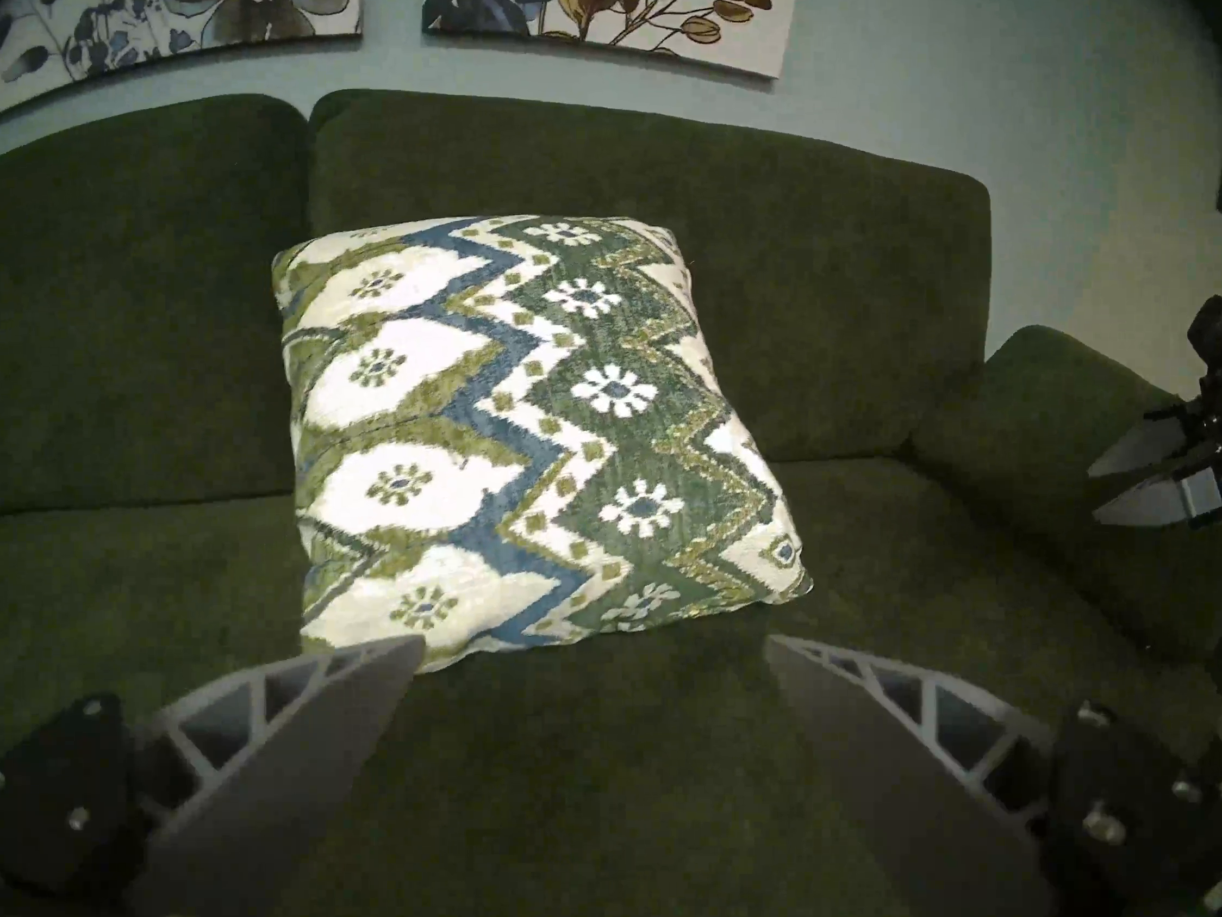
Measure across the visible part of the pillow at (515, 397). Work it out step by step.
True span ≈ 34.8 cm
Opposite edges: (481, 218), (563, 643)
Span in pixels = √((563 − 481)² + (643 − 218)²) = 433 px
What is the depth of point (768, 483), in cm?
40.3
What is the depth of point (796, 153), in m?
0.639
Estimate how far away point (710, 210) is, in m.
0.611
